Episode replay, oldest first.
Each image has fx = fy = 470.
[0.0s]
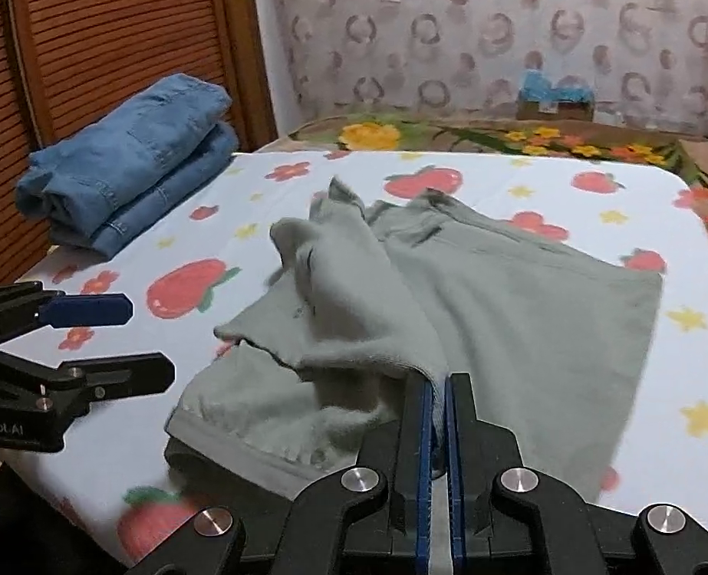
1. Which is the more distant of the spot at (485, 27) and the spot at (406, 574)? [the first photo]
the spot at (485, 27)
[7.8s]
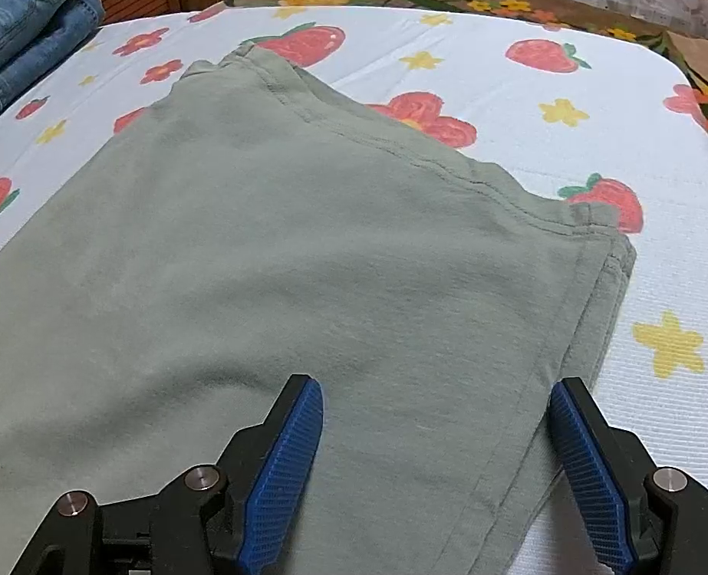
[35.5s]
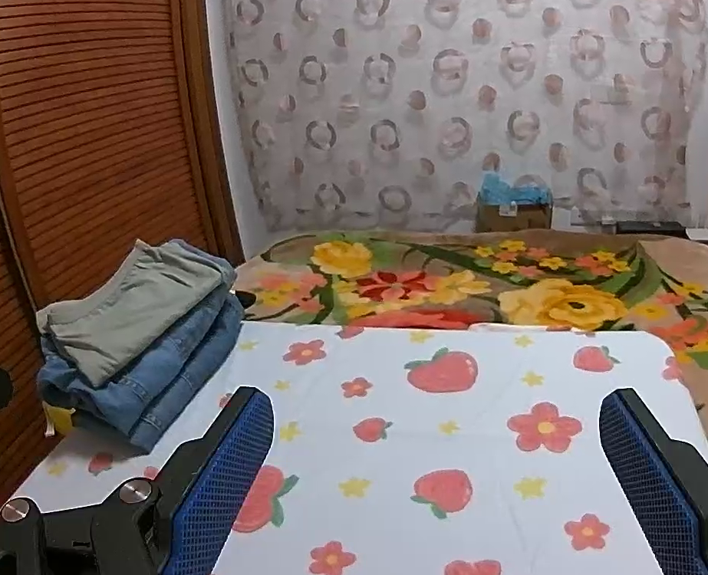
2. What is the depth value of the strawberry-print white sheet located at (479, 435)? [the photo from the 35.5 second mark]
~0.435 metres
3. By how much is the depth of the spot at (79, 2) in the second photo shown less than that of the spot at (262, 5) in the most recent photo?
1.696 metres
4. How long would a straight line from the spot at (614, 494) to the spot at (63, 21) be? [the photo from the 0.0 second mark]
~1.244 metres
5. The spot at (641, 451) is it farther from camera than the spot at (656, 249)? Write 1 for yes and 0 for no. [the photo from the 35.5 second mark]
0
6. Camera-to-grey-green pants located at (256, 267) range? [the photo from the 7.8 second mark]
~0.152 metres
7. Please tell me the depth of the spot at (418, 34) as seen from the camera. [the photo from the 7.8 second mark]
~0.296 metres
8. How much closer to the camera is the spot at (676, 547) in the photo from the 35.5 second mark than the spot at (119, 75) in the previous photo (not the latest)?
0.261 metres
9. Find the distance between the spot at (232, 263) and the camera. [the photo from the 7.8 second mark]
~0.154 metres
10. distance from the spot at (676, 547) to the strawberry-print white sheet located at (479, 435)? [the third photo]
~0.387 metres
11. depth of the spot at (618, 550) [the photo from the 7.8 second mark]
~0.061 metres
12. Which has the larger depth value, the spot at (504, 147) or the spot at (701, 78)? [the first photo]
the spot at (701, 78)
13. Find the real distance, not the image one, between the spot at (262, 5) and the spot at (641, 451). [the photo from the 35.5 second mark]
~2.510 metres
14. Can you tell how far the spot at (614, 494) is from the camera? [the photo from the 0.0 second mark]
~0.180 metres
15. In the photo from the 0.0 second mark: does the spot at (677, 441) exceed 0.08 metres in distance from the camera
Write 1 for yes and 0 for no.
1
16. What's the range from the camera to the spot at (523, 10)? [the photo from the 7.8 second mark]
~1.029 metres
